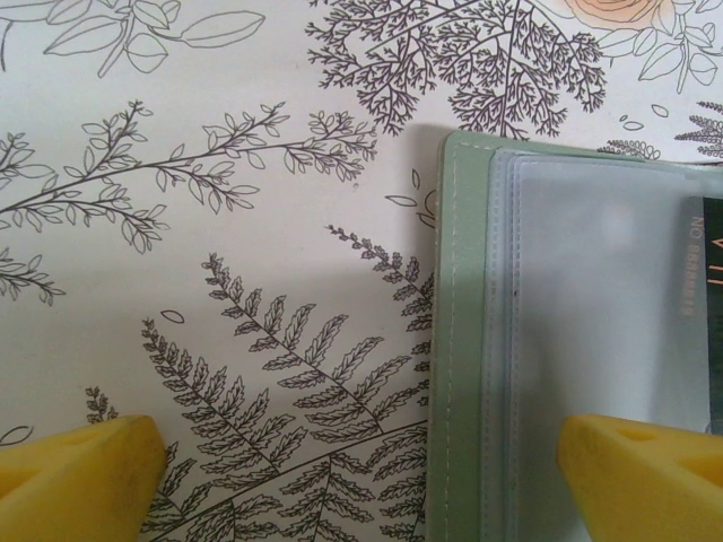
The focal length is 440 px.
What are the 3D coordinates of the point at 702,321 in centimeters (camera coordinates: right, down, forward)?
(8.5, 1.3, 11.0)

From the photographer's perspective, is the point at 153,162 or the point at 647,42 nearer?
the point at 153,162

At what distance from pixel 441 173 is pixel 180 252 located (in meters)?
0.063

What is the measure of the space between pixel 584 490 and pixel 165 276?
0.100m

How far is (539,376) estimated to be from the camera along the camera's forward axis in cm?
10.2

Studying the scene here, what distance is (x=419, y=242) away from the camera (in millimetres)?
108

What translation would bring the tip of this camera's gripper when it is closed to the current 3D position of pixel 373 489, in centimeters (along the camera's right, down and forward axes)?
(0.0, 1.6, 0.7)

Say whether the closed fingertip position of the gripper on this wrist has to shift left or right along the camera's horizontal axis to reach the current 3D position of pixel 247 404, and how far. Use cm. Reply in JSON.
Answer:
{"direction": "left", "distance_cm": 2.8}

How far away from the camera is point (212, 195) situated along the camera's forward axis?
0.102 metres

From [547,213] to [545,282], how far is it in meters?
0.017

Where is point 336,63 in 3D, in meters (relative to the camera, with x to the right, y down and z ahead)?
(-0.007, -0.052, 0.110)

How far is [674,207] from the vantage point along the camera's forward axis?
0.112 m

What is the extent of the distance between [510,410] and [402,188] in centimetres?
5.8

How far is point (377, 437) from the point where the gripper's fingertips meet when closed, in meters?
0.009

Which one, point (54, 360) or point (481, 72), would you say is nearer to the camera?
point (54, 360)

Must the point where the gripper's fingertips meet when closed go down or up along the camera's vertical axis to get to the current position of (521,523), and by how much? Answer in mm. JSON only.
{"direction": "down", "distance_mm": 23}

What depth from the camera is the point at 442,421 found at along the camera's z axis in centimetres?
9.9

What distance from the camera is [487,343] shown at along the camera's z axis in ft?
0.332

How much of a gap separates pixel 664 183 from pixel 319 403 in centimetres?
10.3

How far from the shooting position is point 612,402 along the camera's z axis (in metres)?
0.105

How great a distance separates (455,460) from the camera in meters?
0.099

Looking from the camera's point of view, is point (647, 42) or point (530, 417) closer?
point (530, 417)

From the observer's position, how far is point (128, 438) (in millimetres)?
80

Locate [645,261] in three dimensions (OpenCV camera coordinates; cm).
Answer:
(7.0, -0.3, 10.9)

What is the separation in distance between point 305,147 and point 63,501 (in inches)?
3.23
